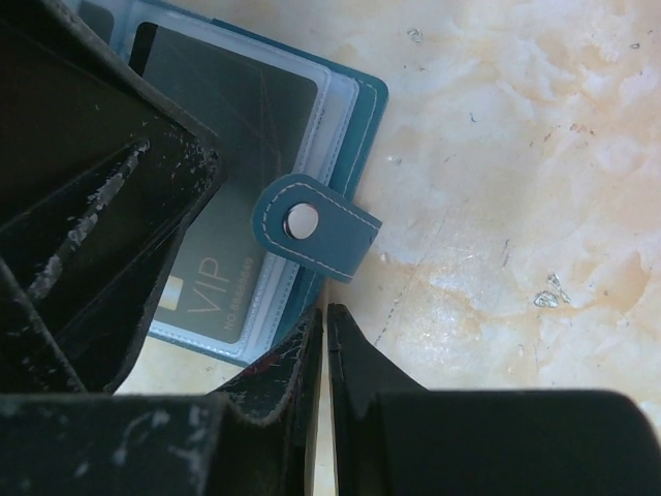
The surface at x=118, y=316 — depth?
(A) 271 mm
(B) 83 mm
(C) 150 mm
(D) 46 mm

(B)

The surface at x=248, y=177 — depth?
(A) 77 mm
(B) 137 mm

(B)

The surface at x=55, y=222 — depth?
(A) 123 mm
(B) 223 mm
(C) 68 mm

(C)

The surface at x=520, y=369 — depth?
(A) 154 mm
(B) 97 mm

(A)

